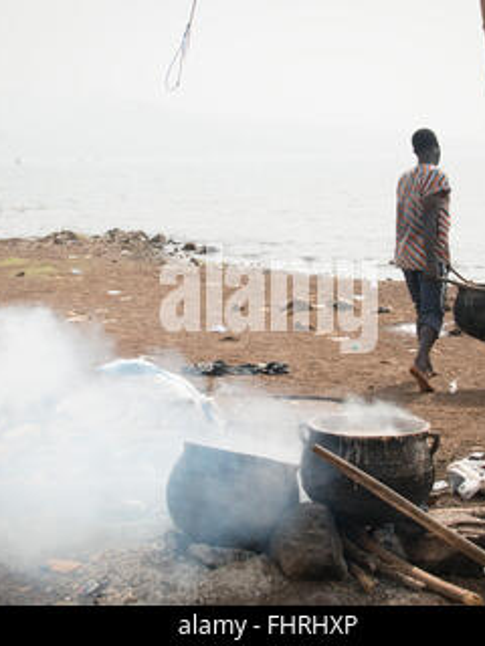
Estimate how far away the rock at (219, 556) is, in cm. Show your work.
Endpoints: (186, 547), (253, 556)
Real size ≈ 30.0 cm
Size in the image = √((253 − 186)² + (556 − 547)²) = 68 px
Focal length ≈ 710 px
Depth = focal length × real size ÷ size in the image = 710 × 30.0 ÷ 68 = 313.2 cm
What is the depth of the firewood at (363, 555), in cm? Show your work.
Endpoints: (342, 539), (380, 571)
Real size ≈ 21.7 cm
Size in the image = √((380 − 342)² + (571 − 539)²) = 50 px
Depth = focal length × real size ÷ size in the image = 710 × 21.7 ÷ 50 = 308.1 cm
